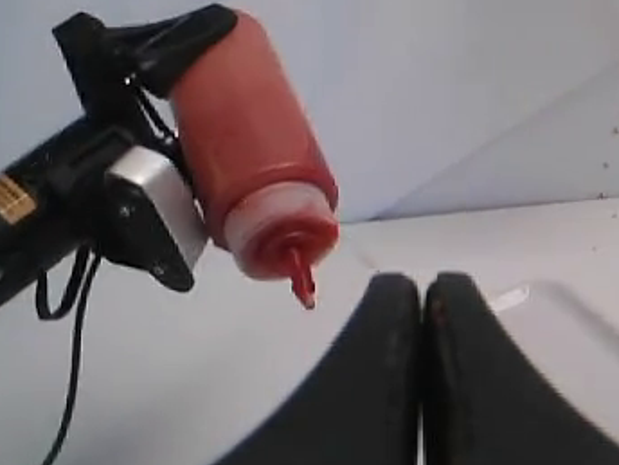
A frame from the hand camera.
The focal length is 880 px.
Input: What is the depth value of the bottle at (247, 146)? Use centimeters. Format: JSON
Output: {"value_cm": 42.7}
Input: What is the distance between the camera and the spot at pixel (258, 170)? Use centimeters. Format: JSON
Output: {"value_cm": 41.7}
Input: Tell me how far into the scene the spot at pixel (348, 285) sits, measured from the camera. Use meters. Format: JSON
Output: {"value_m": 0.788}
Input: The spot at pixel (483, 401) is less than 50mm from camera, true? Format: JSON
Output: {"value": false}
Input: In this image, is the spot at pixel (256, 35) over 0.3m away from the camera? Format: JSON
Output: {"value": true}
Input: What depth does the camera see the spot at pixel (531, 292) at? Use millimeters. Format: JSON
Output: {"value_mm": 662}
